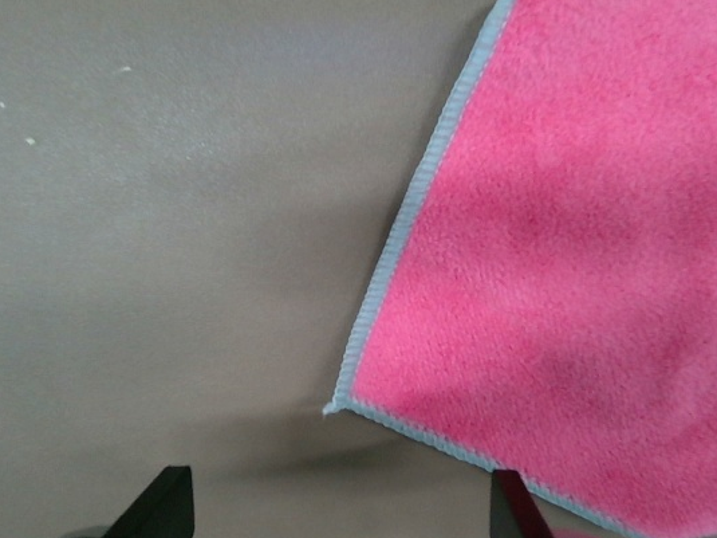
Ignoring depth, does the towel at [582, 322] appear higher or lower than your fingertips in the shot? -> higher
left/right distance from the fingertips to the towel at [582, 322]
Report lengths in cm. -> 7.9 cm right
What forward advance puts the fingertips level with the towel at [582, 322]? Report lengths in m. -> 0.017 m
